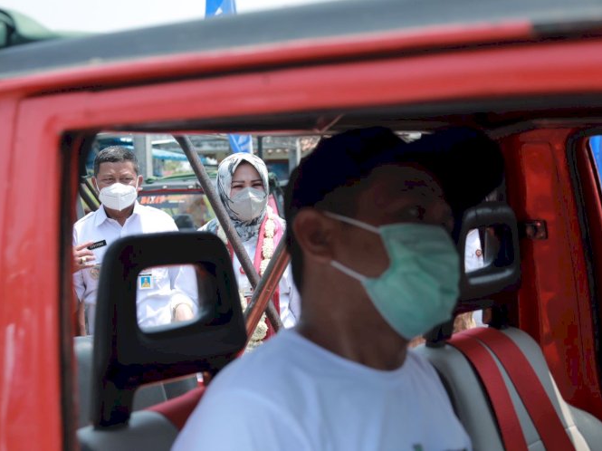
the dark blue cap longest visible dimension (feet)	0.8
